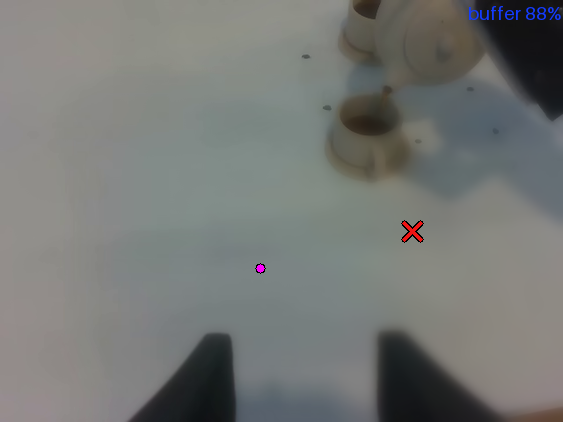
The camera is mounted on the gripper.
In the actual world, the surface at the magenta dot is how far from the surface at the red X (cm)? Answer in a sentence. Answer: The distance from the surface at the magenta dot to the surface at the red X is 11.7 cm.
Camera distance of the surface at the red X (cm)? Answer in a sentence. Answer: From the look of it, the surface at the red X is 32.9 cm from the camera.
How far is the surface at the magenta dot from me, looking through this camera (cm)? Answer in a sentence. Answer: Seen from the camera, the surface at the magenta dot lies at a depth of 31.6 cm.
